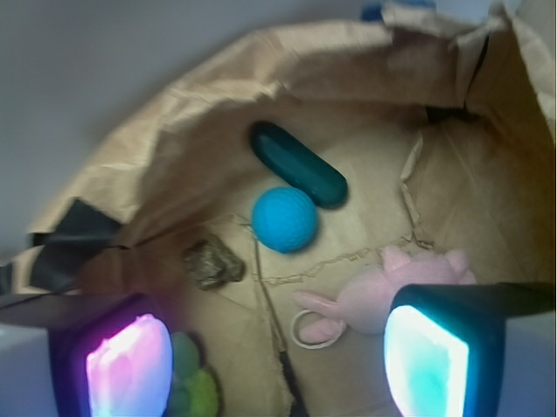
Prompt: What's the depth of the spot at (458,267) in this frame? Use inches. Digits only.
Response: 5.9

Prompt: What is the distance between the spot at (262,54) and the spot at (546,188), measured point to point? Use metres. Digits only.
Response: 0.176

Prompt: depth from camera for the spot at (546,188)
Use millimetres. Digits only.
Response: 150

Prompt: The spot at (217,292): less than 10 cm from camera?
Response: no

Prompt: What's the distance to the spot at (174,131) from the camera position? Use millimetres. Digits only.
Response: 127

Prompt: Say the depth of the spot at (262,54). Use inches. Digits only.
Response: 4.9

